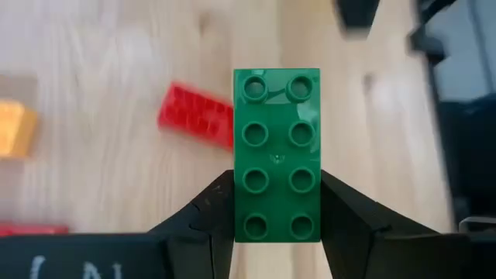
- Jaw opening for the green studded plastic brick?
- 3.0 centimetres
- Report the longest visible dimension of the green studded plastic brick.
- 5.9 centimetres
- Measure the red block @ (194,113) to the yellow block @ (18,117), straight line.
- 10.1 centimetres
